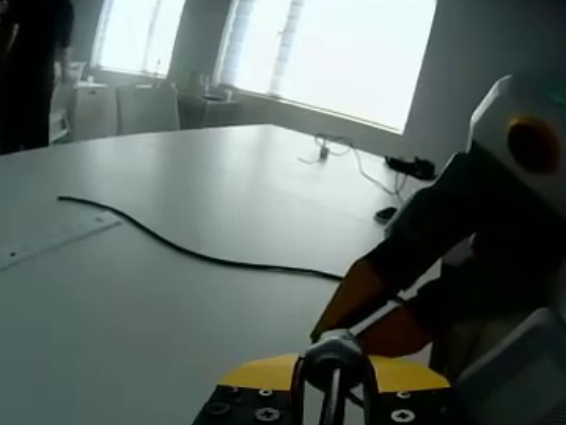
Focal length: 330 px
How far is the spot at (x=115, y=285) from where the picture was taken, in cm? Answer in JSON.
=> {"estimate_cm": 42.3}
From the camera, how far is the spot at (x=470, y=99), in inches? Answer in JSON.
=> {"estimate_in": 74.1}
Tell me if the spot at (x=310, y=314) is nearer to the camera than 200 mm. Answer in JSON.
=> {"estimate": false}
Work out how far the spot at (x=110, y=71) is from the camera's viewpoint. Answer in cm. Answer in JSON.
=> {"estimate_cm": 359.7}
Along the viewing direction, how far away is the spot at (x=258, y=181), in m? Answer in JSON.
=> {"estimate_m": 0.980}
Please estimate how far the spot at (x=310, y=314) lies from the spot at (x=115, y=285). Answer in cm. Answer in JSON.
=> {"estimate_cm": 28.3}
